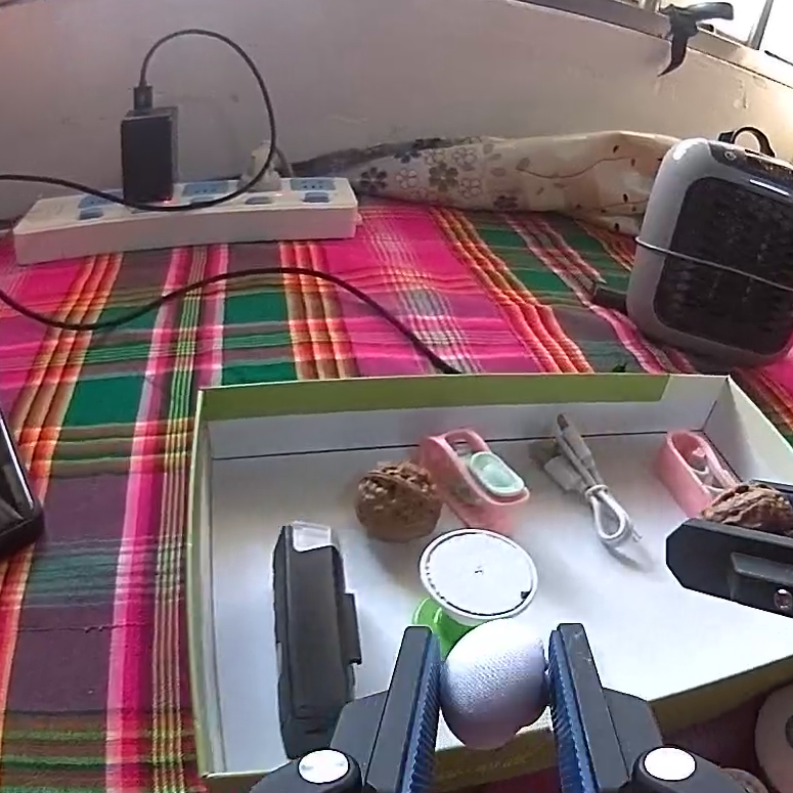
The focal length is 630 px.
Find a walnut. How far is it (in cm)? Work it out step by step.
Pixel: (398, 500)
Endpoints: (355, 508), (441, 496)
Span in pixels = √((441 − 355)² + (508 − 496)²) = 87 px
True span ≈ 3.0 cm
Distance = focal length × true span / span in pixels = 630 × 3.0 / 87 = 21.7 cm
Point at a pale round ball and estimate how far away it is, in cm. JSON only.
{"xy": [493, 681], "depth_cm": 10.6}
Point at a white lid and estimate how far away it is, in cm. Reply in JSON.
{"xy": [476, 577], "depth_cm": 17.7}
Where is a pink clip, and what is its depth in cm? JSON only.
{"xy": [481, 477], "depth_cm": 22.3}
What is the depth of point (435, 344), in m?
0.328
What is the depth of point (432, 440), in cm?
23.5
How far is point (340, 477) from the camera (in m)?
0.239
